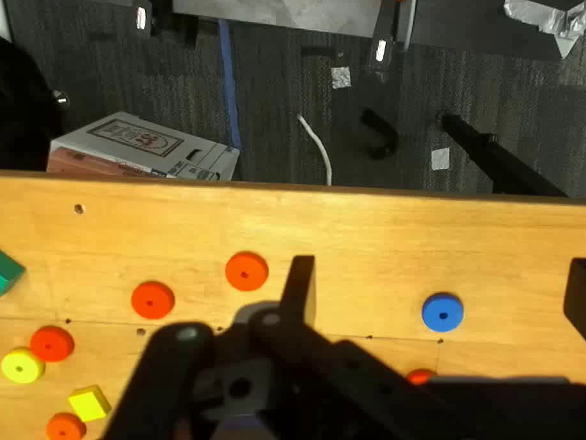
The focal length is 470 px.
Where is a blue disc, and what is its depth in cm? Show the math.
Location: (442, 312)
Edge pixels: (422, 312), (463, 312)
Size in pixels = 463 - 422 = 41 px
Actual size ≈ 3.8 cm
Distance = focal length × actual size / size in pixels = 470 × 3.8 / 41 = 43.6 cm
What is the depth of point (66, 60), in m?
1.203
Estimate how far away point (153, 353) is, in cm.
10.0
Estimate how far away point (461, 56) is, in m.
1.188
